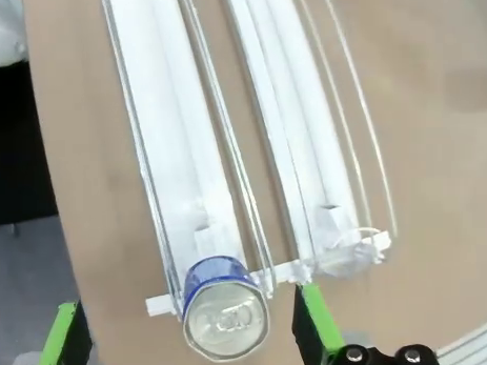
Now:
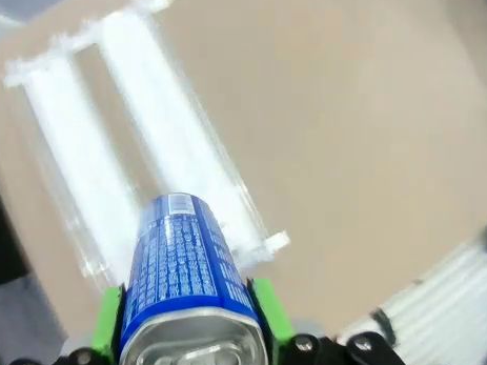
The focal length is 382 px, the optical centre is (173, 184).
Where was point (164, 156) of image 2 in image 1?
[268, 100]
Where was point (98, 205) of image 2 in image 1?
[166, 143]
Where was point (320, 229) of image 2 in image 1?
[423, 240]
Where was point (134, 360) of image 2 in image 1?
moved
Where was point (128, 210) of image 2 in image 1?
[206, 160]
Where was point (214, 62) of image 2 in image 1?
[343, 8]
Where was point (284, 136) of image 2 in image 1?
[408, 117]
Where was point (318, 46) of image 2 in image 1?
[451, 31]
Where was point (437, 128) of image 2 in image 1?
out of view
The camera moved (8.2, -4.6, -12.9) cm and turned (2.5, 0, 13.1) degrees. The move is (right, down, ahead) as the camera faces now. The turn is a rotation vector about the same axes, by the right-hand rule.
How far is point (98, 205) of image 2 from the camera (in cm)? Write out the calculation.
Same point in image 1: (166, 143)
Lens distortion: small
Corrected for the turn = (166, 143) rotated by (-2.5, 0, -13.1) degrees = (159, 162)
Parallax in x = 159 − 98 = 61 px
Pixels from centre = 159 − 173 = -14 px
Depth = (focal length × move right − pixels from centre × move ahead) ÷ parallax = (382 × 8.2 − (-14) × (-12.9)) ÷ 61 = (3132.4 − 180.6) ÷ 61 = 2951.8 ÷ 61 = 48.4 cm
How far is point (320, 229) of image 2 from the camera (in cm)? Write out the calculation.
Same point in image 1: (423, 240)
Lens distortion: too large to triangulate
Depth ≈ 46.6 cm
